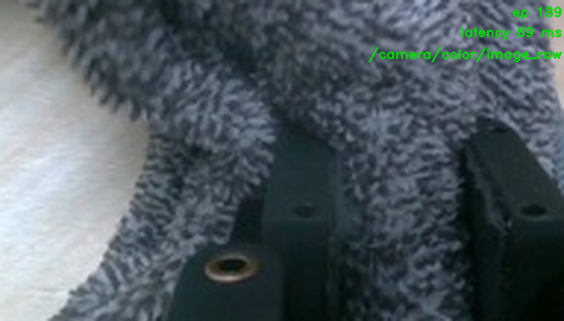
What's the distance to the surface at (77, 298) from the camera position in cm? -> Around 9.9 cm
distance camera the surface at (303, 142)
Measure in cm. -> Around 8.7 cm
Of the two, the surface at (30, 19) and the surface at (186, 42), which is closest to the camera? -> The surface at (186, 42)
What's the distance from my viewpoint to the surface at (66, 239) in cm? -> Around 11.5 cm
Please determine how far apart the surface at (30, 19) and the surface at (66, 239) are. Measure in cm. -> Around 4.2 cm
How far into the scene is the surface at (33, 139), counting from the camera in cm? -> Around 11.7 cm
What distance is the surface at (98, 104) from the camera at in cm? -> Around 12.0 cm
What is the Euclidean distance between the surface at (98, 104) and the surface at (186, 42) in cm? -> Around 3.7 cm
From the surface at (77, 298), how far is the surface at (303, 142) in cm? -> Around 4.2 cm
